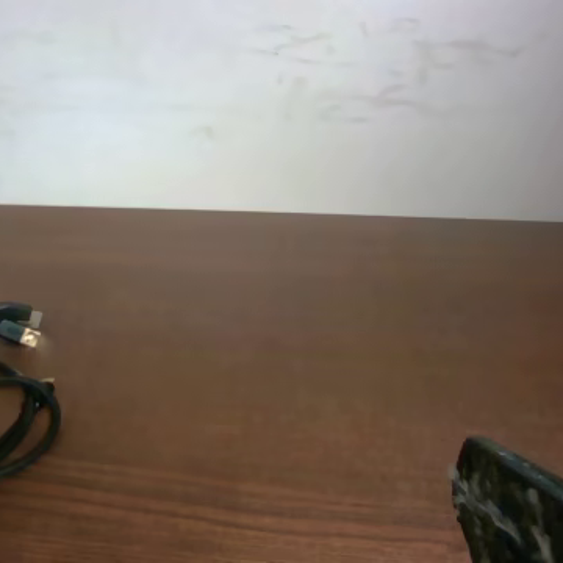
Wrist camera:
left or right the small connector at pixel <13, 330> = left
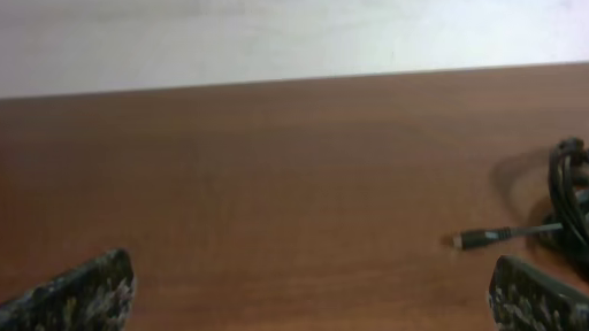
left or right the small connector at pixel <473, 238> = right
